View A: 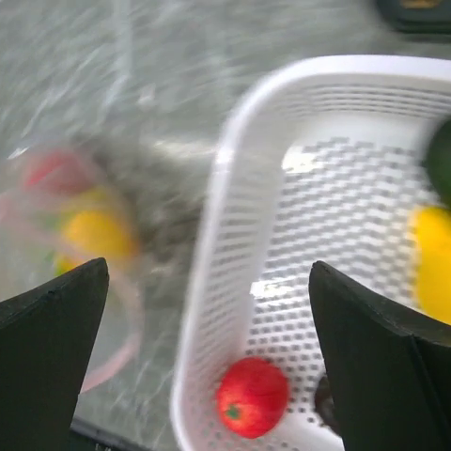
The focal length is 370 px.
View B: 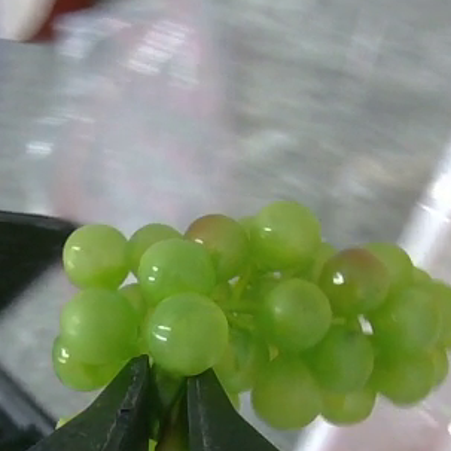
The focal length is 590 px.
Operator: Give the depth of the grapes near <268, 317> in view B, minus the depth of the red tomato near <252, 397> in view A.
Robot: -0.165 metres.
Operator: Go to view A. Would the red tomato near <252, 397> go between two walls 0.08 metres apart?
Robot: Yes.
